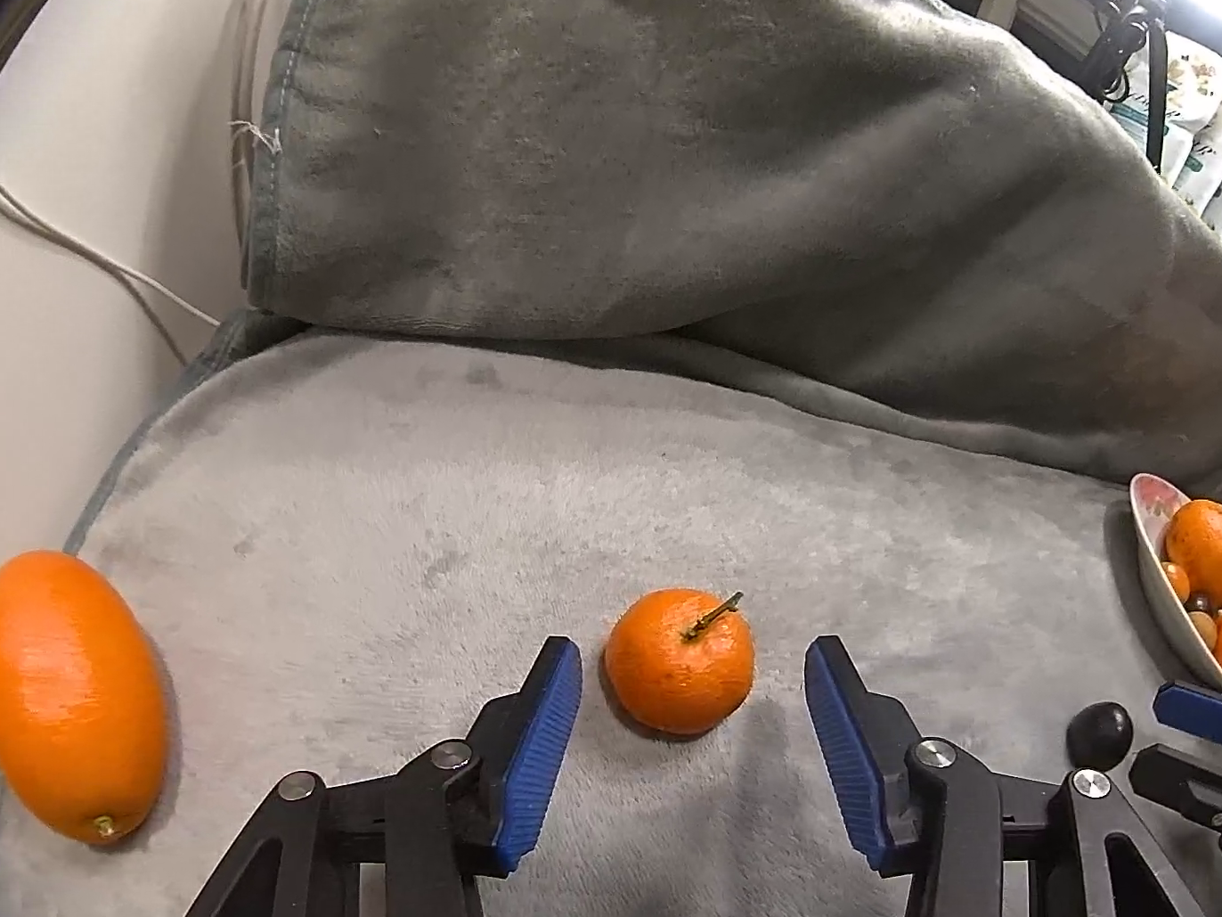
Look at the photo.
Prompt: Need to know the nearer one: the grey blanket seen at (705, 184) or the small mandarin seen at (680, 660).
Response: small mandarin

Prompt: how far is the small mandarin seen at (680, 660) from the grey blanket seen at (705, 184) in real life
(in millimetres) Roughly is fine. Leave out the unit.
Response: 163

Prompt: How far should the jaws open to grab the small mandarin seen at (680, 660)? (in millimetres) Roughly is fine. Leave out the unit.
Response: 37

